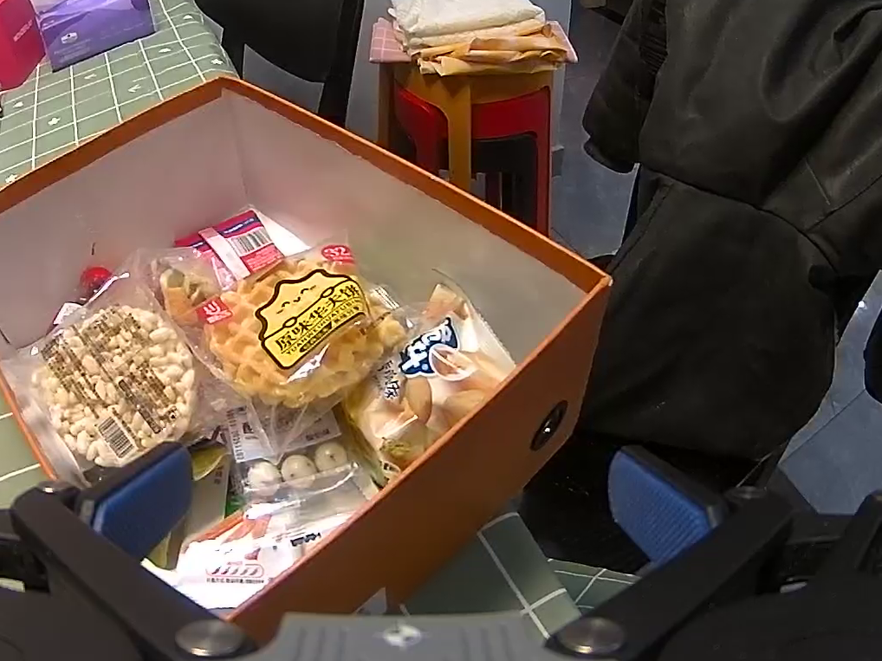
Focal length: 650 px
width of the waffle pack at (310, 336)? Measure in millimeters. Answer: Best guess: 95 mm.
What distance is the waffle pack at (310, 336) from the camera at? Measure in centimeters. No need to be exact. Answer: That's 28 cm.
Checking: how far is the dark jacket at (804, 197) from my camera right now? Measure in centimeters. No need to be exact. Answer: Roughly 48 cm from the viewpoint.
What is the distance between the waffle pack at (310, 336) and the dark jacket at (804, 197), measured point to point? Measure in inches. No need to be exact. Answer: 17 in
